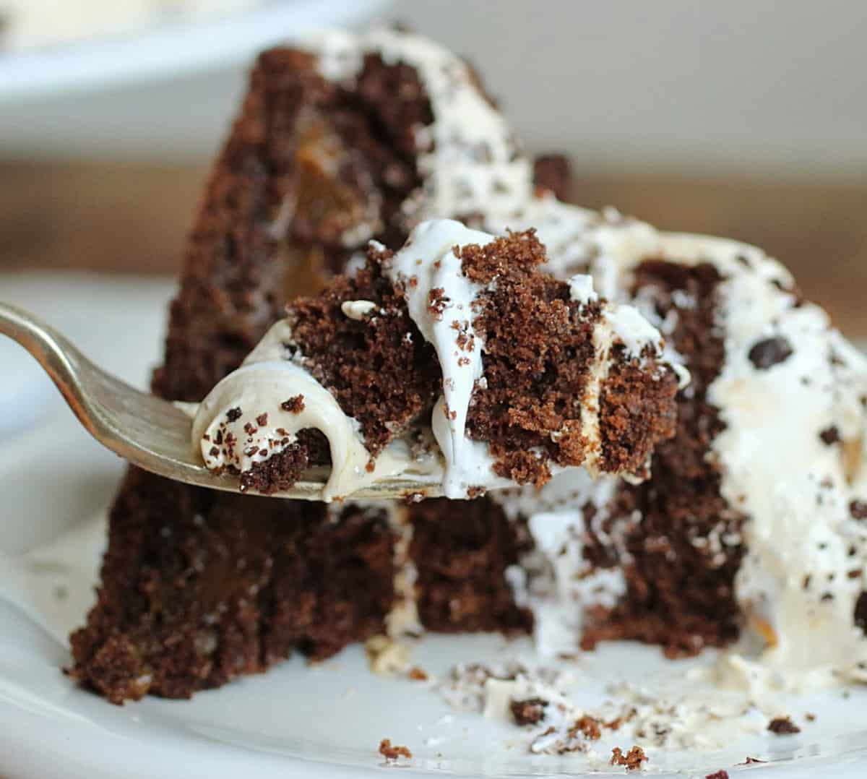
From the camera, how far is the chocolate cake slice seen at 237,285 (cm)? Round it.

approx. 27 centimetres

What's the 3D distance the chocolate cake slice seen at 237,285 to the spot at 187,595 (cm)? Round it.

approx. 5 centimetres

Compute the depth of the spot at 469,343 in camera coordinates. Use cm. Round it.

approx. 22 centimetres

